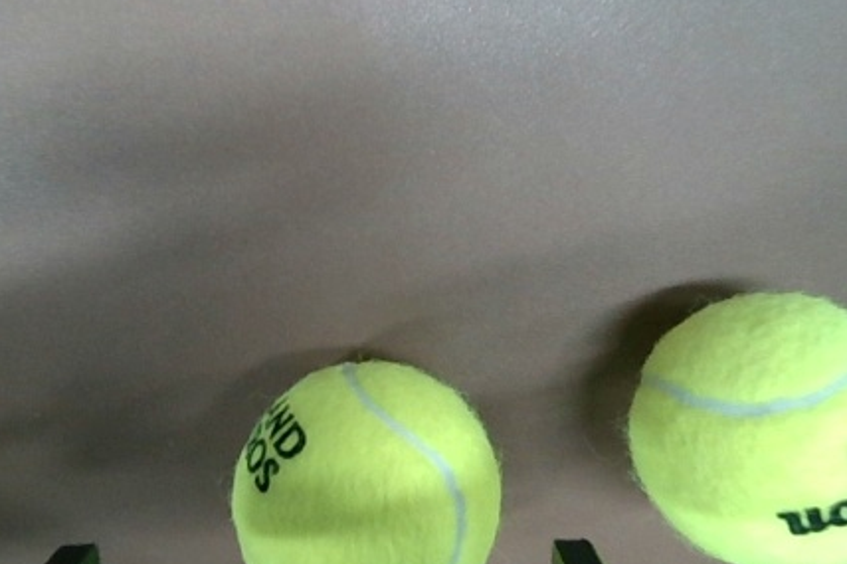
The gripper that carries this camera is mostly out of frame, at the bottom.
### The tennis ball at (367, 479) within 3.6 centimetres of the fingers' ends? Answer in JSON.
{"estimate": true}

